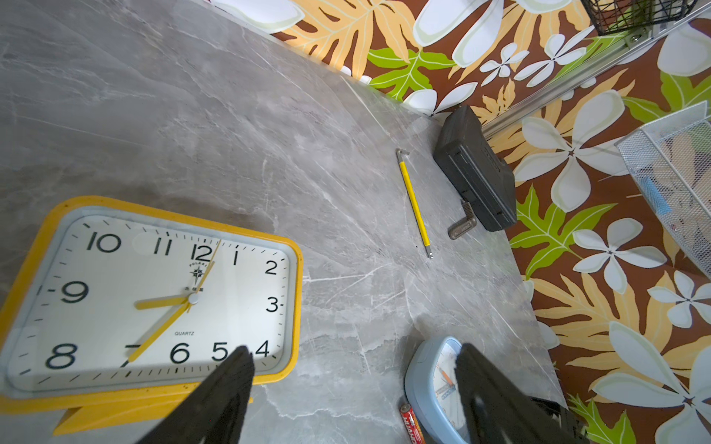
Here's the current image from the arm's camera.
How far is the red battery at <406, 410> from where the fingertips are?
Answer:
0.233 m
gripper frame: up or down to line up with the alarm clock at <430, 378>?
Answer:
down
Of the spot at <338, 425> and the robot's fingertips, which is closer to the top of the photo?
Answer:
the robot's fingertips
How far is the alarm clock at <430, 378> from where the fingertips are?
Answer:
0.218 m
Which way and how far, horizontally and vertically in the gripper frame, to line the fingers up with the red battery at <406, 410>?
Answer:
right 0.056 m; down 0.207 m
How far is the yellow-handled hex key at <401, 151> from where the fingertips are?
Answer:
0.398 m
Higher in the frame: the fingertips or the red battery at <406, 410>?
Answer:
the fingertips
